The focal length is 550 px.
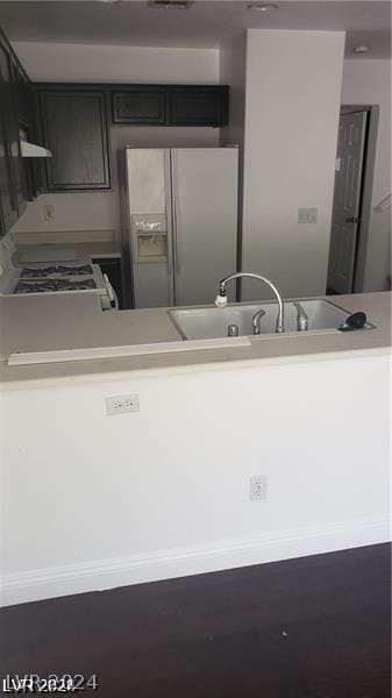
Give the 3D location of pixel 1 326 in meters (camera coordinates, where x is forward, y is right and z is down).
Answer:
(2.25, -0.80, -0.09)

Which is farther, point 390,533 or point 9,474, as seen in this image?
point 390,533

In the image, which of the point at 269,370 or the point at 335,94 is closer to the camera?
the point at 269,370

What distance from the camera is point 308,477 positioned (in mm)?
2160

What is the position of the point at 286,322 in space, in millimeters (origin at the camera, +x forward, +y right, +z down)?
(2635, 435, -125)

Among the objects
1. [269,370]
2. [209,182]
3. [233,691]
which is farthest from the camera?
[209,182]

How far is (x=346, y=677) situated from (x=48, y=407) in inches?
49.5

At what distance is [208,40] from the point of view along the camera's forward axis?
388cm

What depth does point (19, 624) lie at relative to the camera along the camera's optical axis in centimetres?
188

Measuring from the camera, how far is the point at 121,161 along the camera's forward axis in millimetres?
3887

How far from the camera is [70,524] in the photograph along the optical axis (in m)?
1.96

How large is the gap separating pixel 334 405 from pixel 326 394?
0.20 ft

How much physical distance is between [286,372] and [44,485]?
3.10 ft

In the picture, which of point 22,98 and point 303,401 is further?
point 22,98

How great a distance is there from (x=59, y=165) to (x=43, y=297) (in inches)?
65.3

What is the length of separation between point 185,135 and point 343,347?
3061mm

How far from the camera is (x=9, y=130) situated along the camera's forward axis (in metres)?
2.36

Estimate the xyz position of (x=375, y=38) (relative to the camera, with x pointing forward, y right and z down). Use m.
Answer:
(3.82, 1.25, -2.16)

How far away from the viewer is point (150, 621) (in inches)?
74.6

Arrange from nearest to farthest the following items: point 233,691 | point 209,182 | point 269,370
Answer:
point 233,691 < point 269,370 < point 209,182

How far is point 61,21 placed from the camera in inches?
130

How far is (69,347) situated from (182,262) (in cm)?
205

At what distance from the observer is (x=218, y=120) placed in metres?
4.16
